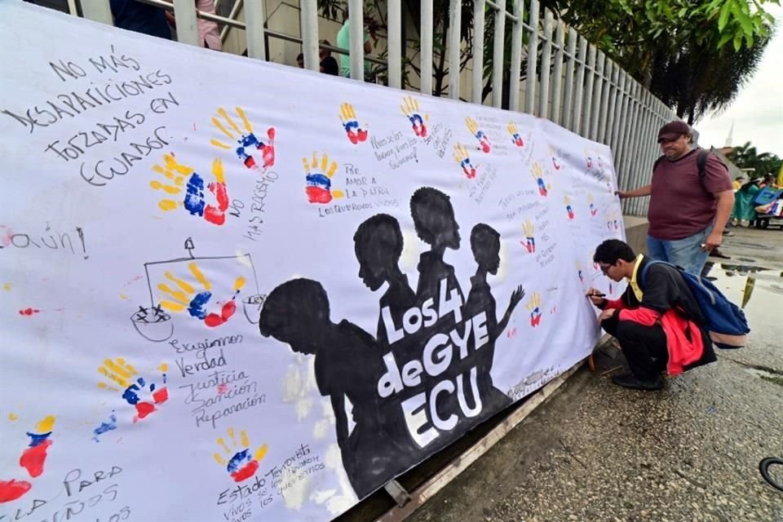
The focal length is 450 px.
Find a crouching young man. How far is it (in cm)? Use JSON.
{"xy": [651, 317], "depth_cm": 210.7}
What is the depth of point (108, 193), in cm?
110.5
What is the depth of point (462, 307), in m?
1.723
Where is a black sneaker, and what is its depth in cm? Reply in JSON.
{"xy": [638, 382], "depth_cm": 221.9}
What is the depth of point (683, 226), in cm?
248.3
